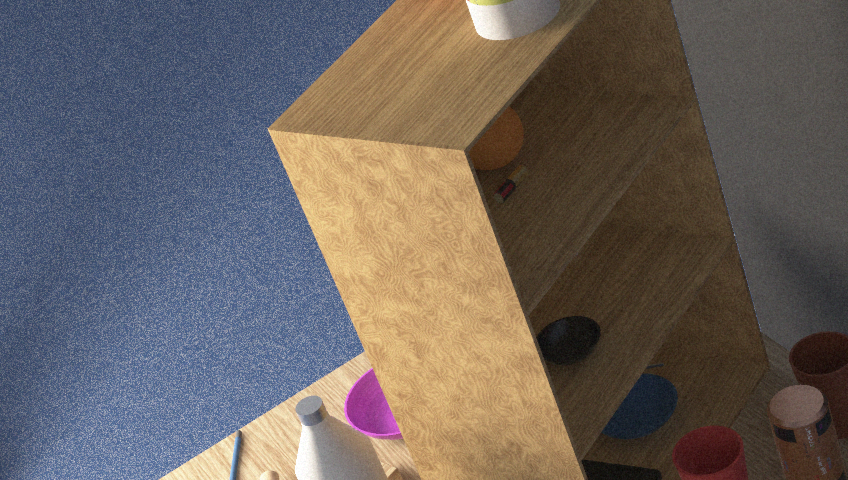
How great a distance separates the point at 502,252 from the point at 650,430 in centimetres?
49.9

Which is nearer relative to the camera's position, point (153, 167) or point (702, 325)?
point (702, 325)

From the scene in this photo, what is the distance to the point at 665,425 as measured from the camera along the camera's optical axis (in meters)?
2.116

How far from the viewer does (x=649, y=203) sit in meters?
2.073

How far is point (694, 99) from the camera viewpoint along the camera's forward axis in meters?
1.927

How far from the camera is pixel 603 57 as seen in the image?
1.962 m

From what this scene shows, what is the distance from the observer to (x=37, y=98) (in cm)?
557.5

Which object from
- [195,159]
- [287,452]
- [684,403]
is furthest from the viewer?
[195,159]

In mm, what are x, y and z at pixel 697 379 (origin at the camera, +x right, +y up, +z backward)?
(334, -170, -2163)

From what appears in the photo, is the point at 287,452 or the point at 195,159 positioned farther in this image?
the point at 195,159

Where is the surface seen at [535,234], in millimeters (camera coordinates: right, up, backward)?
(114, 6, -1814)

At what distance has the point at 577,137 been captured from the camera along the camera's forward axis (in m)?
1.935

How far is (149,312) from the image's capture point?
4.386 metres

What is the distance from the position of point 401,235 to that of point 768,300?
1.131m

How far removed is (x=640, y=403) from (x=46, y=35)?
418.3cm

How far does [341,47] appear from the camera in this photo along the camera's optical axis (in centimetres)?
519.7

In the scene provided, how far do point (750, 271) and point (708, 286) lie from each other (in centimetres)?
63.5

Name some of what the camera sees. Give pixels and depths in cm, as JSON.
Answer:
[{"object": "battery", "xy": [510, 184], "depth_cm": 188.0}]
